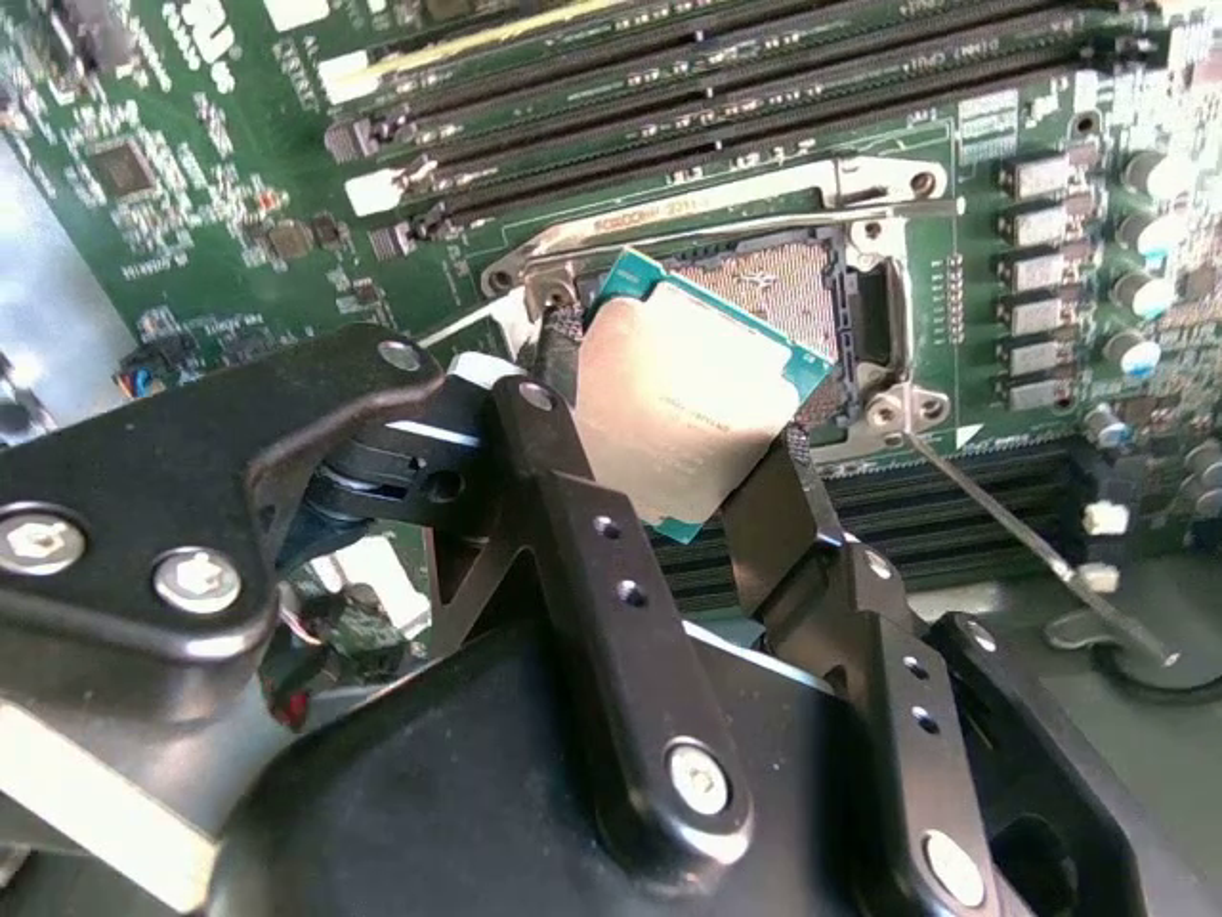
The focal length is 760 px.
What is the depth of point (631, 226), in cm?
16.4
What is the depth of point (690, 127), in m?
0.15
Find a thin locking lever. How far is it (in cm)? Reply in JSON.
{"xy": [1014, 526], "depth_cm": 15.8}
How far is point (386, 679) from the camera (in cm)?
24.7
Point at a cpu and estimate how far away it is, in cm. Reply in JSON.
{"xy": [673, 392], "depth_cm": 14.5}
